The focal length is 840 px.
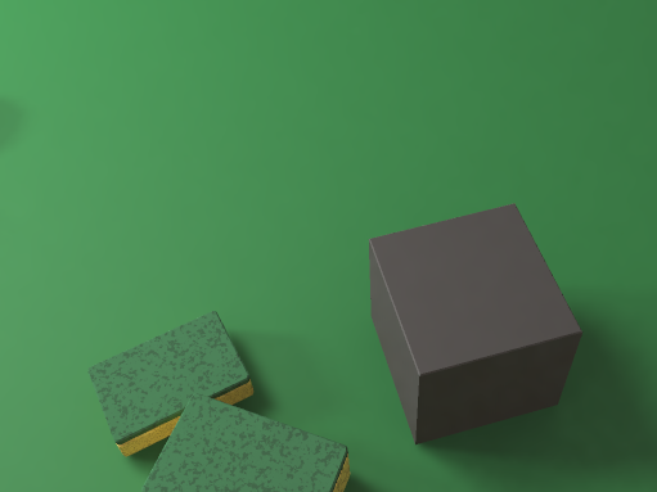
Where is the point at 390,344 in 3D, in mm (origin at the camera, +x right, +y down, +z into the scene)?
(40, 64, 546)

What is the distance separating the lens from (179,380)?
553mm

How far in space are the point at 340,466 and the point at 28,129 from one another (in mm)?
427

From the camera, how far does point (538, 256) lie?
0.511 m

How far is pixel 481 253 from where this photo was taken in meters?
0.515

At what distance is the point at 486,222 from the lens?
0.529 metres

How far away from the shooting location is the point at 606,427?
0.543m

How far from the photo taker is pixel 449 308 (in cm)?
49.3

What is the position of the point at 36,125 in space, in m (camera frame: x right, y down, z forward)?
(-0.256, -0.106, 0.739)

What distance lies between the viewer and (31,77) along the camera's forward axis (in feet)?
2.548

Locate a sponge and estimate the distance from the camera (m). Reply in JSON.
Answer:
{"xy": [250, 482], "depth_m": 0.495}

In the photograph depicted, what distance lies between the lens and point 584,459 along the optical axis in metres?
0.531

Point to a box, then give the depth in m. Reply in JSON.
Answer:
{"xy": [469, 321], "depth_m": 0.487}
